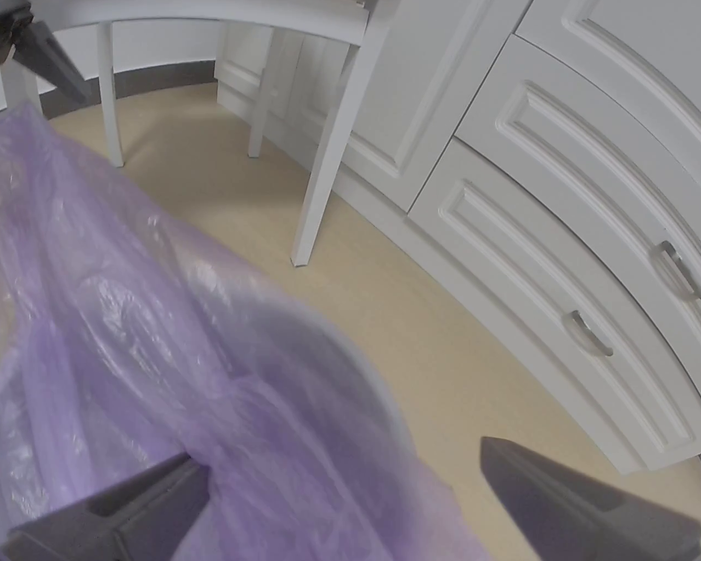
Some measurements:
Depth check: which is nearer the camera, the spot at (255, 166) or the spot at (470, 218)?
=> the spot at (470, 218)
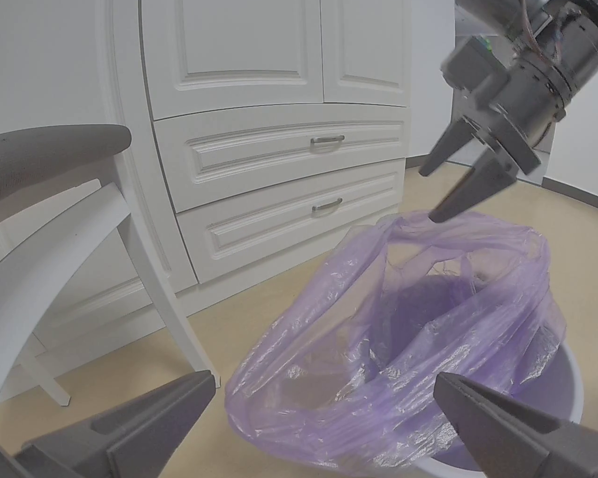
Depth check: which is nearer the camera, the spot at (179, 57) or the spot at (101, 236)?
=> the spot at (101, 236)
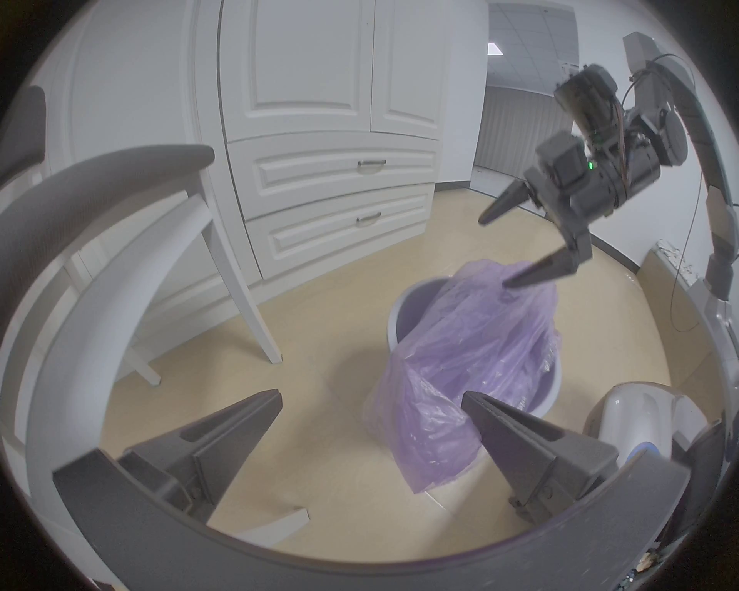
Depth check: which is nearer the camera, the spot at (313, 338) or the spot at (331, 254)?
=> the spot at (313, 338)
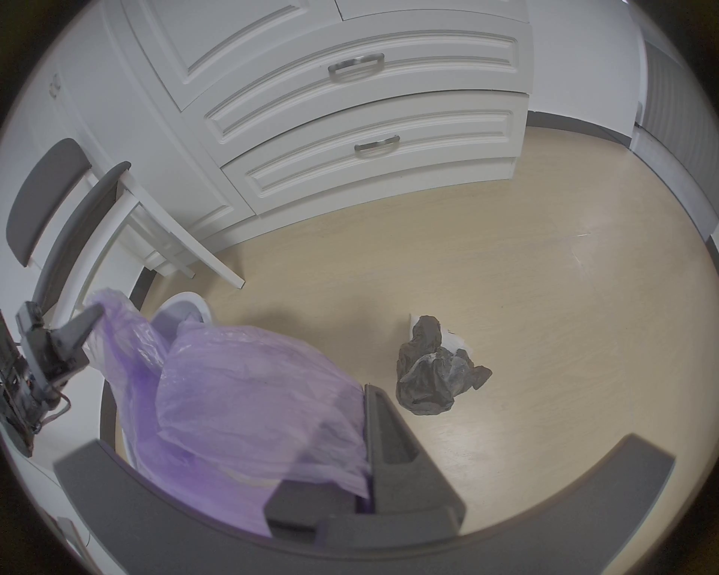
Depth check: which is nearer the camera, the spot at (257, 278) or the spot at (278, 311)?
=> the spot at (278, 311)
